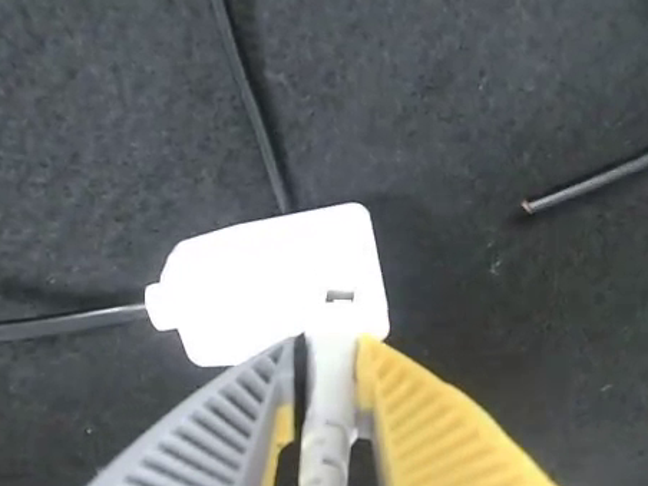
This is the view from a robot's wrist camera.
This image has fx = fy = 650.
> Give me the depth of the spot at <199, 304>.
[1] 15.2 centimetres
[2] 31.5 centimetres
1
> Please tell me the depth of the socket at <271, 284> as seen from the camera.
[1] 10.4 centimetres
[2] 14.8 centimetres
2
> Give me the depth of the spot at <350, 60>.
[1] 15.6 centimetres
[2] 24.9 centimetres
1
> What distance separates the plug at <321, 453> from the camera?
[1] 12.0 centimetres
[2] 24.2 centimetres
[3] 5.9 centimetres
1
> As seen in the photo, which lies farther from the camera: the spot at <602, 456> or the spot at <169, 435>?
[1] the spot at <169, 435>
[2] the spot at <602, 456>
2
